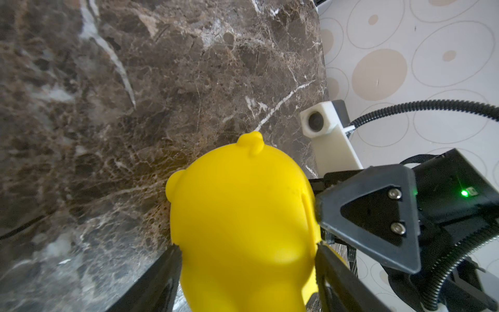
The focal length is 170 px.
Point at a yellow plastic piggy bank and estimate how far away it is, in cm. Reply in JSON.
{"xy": [245, 226], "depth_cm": 8.1}
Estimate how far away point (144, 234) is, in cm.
12.9
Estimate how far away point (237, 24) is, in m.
0.205
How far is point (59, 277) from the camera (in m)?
0.098
